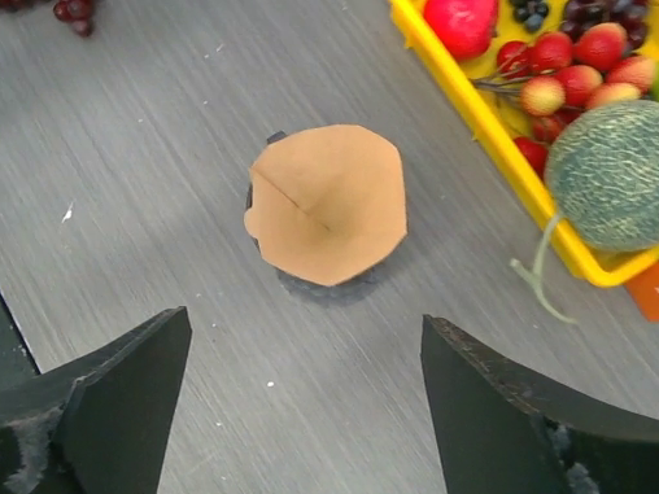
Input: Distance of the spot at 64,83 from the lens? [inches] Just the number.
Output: 22.0
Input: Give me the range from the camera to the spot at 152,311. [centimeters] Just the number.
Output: 50.2
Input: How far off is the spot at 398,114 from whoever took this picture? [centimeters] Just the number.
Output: 54.1
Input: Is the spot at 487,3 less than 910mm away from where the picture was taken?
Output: yep
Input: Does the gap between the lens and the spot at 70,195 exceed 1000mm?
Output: nope
